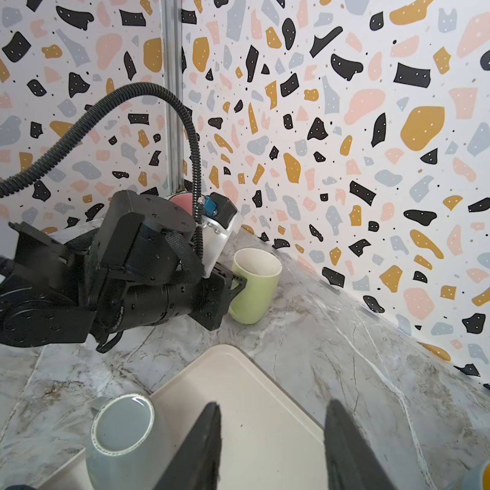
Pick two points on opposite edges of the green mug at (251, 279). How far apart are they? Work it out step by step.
True span: about 12.1 cm
Edge pixels: (238, 321), (262, 250)
Apparent span = sqrt((262 - 238)^2 + (321 - 250)^2) = 75 px
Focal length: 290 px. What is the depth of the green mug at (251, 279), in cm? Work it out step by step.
Distance from the camera = focal length * true span / apparent span = 290 * 12.1 / 75 = 46.8 cm
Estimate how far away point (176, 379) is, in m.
0.397
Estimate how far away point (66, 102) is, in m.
0.573
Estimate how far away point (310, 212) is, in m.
0.624
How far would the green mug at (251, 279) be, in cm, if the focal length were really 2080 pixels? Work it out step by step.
Distance from the camera = focal length * true span / apparent span = 2080 * 12.1 / 75 = 335.6 cm
